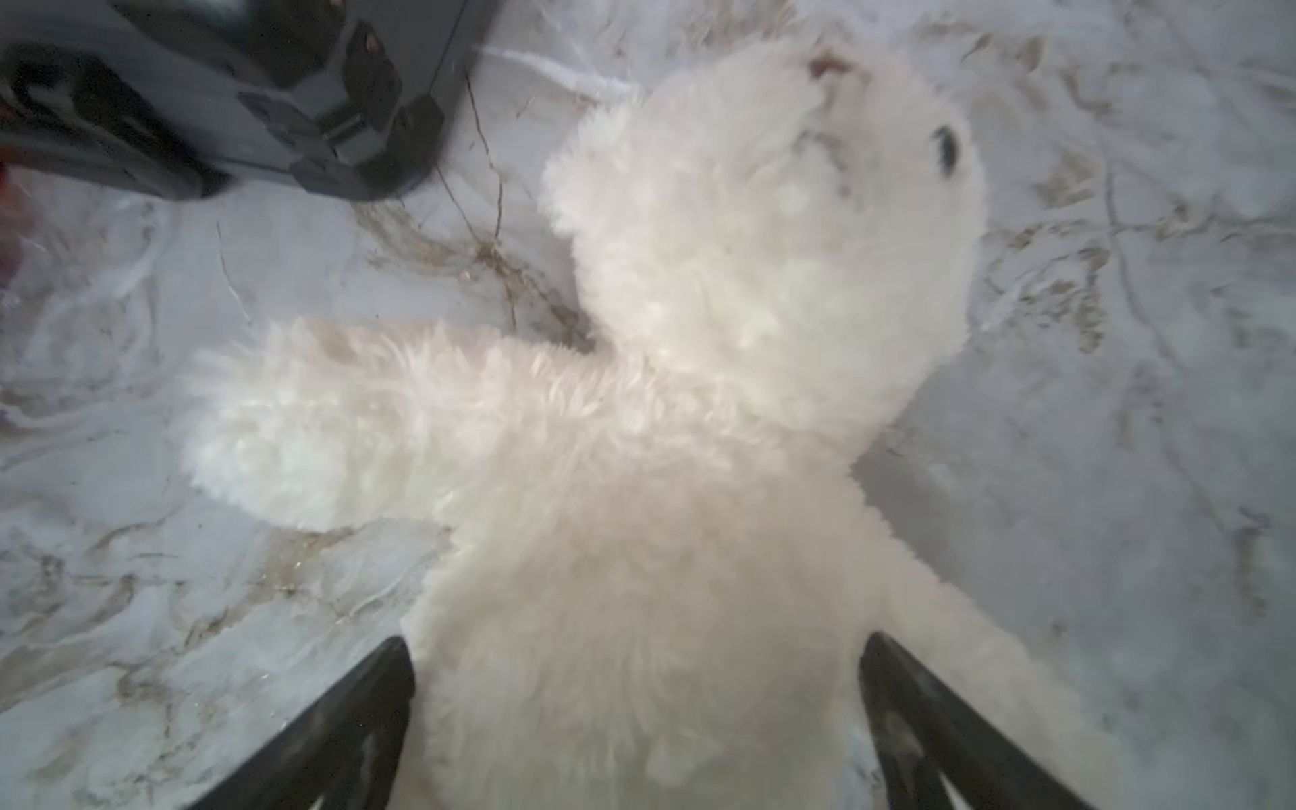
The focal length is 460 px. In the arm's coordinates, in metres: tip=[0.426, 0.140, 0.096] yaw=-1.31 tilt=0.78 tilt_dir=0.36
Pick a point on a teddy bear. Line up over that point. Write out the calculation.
Teddy bear: at (736, 364)
Where the gripper would land: (653, 614)
Offset right in the image ~ 0.025 m
Offset up in the image ~ 0.059 m
Image right, in the arm's axes = (cos(yaw), sin(yaw)) = (cos(-1.31), sin(-1.31)) = (0.258, -0.966)
Image up, in the arm's axes = (-sin(yaw), cos(yaw)) = (0.966, 0.258)
Move = offset right * image right + offset up * image up = 0.025 * (0.258, -0.966) + 0.059 * (0.966, 0.258) = (0.063, -0.009) m
Target = tip + move = (0.426, 0.140) + (0.063, -0.009) = (0.489, 0.131) m
Distance to move = sqrt(0.063**2 + (-0.009)**2) = 0.064 m
Already lined up (within 0.02 m)? 0.064 >= 0.02, so no
